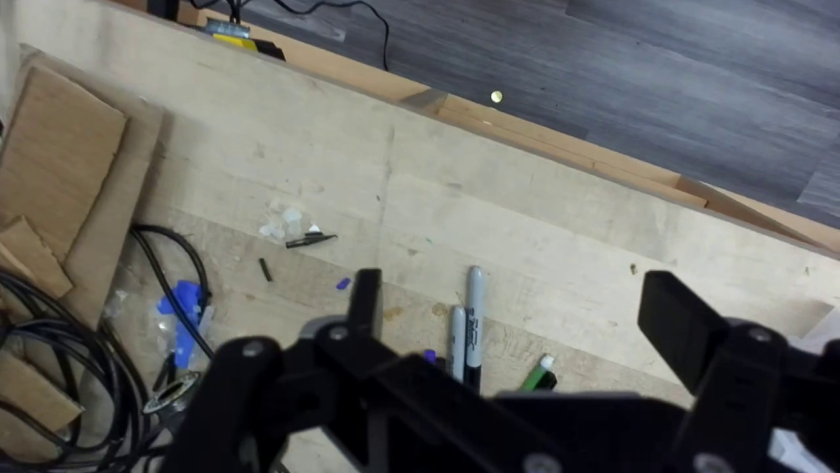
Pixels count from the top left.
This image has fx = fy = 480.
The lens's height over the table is 0.36 meters.
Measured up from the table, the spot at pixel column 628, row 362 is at 0.00 meters.
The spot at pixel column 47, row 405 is 0.04 meters above the table.
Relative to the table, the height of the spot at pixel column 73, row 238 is 0.03 meters.
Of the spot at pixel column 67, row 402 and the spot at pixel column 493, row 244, the spot at pixel column 493, row 244 is lower.
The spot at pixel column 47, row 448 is 0.03 meters above the table.
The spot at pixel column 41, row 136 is 0.03 meters above the table.
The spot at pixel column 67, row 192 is 0.03 meters above the table.
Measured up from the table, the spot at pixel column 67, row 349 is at 0.04 meters.
